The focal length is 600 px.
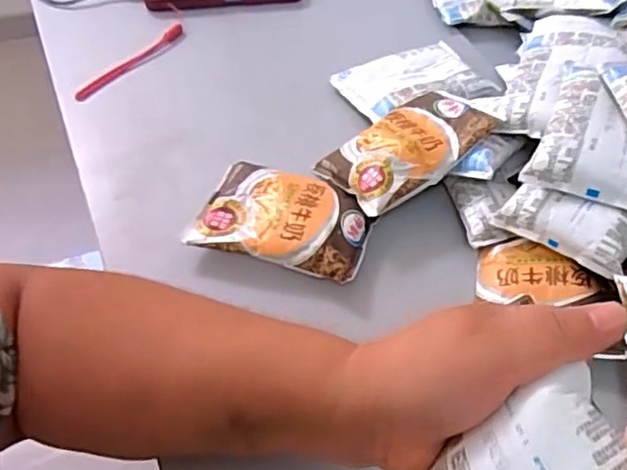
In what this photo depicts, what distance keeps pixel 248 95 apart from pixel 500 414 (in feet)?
1.427

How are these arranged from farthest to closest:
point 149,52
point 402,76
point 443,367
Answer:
point 149,52
point 402,76
point 443,367

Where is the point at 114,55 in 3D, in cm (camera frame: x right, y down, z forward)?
(-18.5, -16.9, 62.0)

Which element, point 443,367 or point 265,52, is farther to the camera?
point 265,52

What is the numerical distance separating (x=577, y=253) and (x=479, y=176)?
0.096 metres

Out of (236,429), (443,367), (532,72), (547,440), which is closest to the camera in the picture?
(547,440)

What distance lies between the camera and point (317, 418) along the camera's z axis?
277mm

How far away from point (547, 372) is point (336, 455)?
11.1 centimetres

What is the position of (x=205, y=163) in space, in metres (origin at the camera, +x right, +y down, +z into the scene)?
(-0.087, -0.059, 0.524)

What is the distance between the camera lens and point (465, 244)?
445 millimetres

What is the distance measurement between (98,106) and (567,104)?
40.7 cm

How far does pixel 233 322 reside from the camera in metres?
0.307

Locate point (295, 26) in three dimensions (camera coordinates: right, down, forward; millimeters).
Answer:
(-16, -223, 677)

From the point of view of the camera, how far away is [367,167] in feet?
1.489

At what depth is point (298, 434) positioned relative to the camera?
285mm

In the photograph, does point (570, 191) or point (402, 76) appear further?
point (402, 76)

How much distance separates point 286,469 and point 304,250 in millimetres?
147

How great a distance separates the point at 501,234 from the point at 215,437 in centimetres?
24.6

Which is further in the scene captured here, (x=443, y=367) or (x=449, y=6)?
(x=449, y=6)

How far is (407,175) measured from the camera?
445 millimetres

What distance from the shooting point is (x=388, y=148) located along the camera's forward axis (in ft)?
1.512

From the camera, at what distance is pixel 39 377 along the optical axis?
0.309 metres

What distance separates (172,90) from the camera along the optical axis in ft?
1.988
